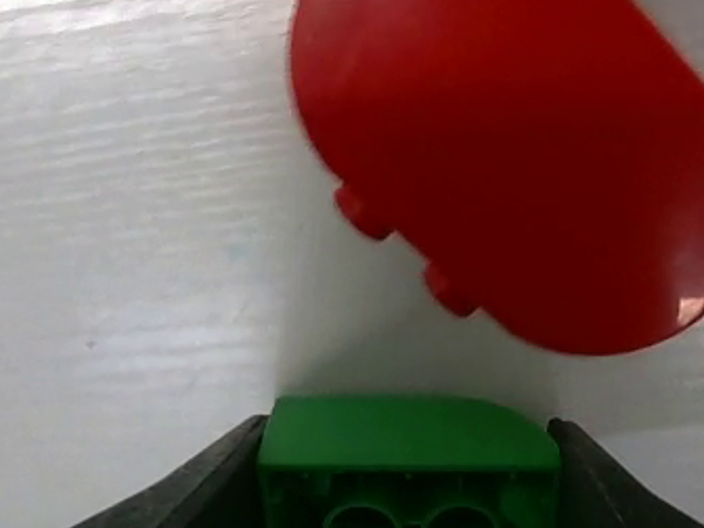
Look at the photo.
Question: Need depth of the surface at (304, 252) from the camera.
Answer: 14 centimetres

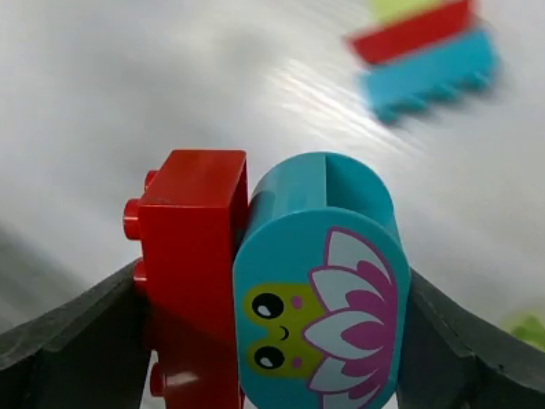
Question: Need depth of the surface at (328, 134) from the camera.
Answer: 29 centimetres

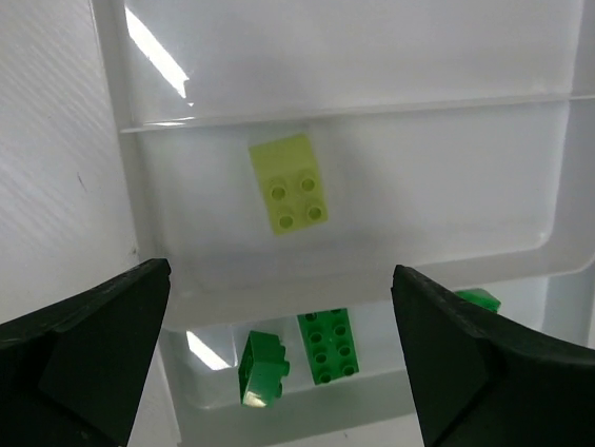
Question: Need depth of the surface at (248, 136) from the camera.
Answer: 23 centimetres

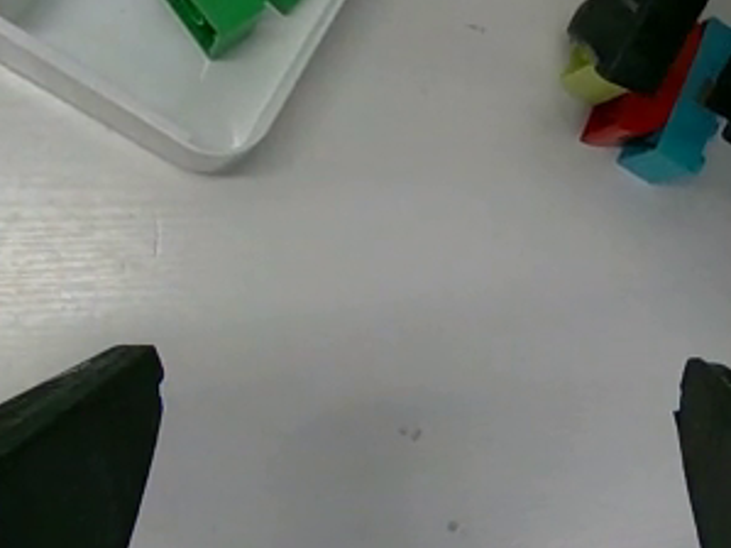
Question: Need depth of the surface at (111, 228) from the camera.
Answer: 34 centimetres

